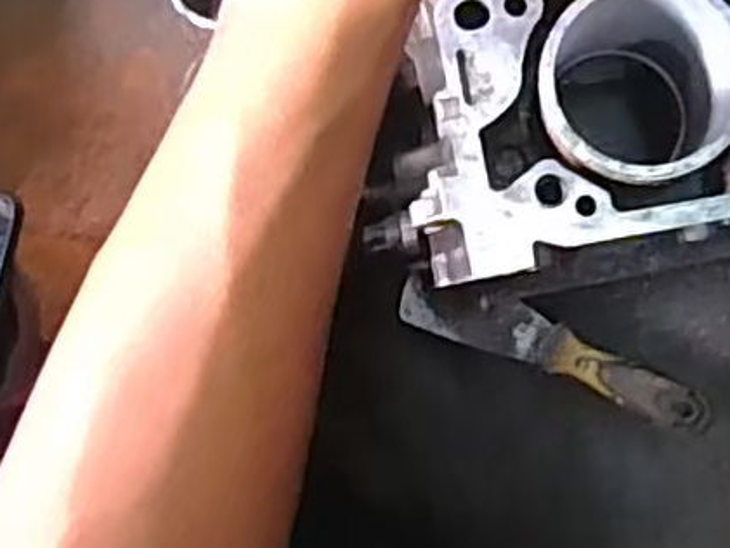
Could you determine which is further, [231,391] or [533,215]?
[533,215]

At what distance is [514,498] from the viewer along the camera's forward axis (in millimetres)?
708

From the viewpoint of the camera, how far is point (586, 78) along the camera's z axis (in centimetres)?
60.7

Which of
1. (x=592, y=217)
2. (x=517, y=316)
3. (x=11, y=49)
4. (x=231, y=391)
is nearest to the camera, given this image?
(x=231, y=391)

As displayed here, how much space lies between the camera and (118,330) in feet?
0.906

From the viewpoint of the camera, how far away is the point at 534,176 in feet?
1.451

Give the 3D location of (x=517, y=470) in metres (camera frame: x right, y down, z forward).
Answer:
(0.103, 0.132, 0.709)

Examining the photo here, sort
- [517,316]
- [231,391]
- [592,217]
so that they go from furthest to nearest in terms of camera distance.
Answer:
[517,316], [592,217], [231,391]

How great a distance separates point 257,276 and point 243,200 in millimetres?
20

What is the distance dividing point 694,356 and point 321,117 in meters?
0.492

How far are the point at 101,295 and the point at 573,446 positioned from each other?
0.492 metres

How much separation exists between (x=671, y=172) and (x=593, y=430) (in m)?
0.320

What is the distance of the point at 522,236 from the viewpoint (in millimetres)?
443

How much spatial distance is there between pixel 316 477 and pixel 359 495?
0.035m

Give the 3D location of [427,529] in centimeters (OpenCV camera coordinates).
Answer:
(4.0, 16.5, 68.4)

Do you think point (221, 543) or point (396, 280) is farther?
point (396, 280)

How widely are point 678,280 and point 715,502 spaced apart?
5.90 inches

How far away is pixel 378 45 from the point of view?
0.289 metres

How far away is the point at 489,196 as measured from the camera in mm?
446

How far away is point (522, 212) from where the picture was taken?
1.457 ft

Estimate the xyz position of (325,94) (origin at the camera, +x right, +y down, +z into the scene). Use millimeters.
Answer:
(-11, -49, 281)

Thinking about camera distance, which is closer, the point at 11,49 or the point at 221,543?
the point at 221,543

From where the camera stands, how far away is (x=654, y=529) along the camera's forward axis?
0.713 meters
